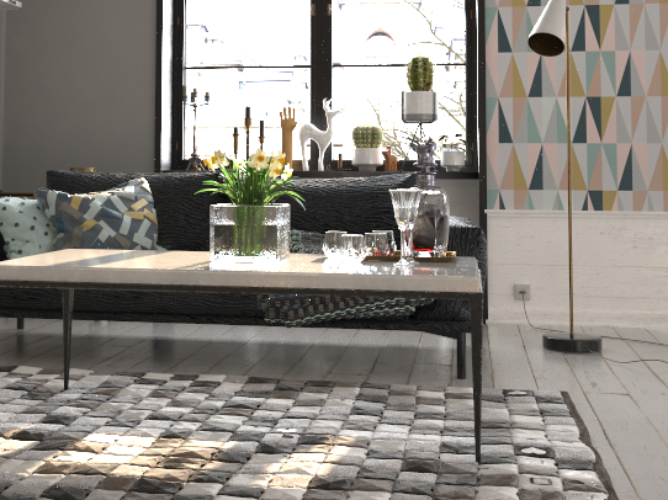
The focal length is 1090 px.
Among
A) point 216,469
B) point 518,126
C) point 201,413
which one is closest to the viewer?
point 216,469

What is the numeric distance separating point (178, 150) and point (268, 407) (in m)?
2.91

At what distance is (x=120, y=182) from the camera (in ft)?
16.6

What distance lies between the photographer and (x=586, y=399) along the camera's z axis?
3999mm

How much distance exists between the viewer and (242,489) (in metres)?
2.72

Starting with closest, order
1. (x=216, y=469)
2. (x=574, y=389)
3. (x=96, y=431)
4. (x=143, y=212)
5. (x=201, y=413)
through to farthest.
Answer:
1. (x=216, y=469)
2. (x=96, y=431)
3. (x=201, y=413)
4. (x=574, y=389)
5. (x=143, y=212)

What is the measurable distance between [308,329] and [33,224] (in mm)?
1557

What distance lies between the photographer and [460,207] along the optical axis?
6.21 metres

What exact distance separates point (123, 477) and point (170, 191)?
2.35m

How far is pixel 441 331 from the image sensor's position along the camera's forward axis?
4314mm

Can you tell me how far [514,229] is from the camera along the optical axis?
232 inches

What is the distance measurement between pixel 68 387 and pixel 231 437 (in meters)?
0.92

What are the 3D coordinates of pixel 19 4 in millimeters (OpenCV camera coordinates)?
(-1718, -1329, 5740)

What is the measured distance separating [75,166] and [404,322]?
8.70ft

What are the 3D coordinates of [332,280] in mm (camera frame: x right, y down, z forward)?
(-7, 80, 3054)

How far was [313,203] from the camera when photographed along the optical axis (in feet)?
16.0

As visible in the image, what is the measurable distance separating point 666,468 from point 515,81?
10.2ft

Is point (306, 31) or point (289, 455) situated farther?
point (306, 31)

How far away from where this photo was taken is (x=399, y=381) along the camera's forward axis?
4.28 meters

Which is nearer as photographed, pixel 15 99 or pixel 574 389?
pixel 574 389

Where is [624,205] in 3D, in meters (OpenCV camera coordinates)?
(1.51, -0.24, 5.83)

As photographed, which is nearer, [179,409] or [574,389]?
[179,409]

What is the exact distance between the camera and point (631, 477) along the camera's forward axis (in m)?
3.01
